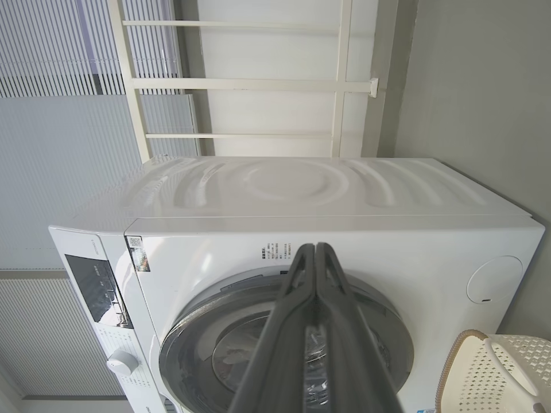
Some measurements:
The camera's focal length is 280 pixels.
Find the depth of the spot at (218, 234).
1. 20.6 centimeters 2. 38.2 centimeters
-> 2. 38.2 centimeters
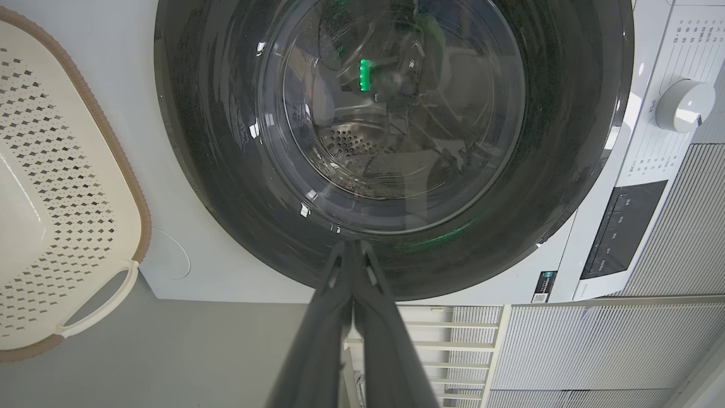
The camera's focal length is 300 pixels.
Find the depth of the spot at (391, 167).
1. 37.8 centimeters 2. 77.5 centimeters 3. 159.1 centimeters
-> 1. 37.8 centimeters
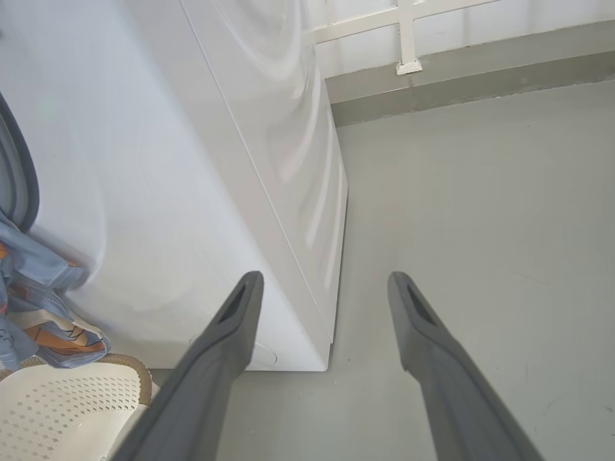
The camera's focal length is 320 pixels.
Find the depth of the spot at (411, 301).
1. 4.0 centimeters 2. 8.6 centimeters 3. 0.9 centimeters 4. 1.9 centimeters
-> 2. 8.6 centimeters
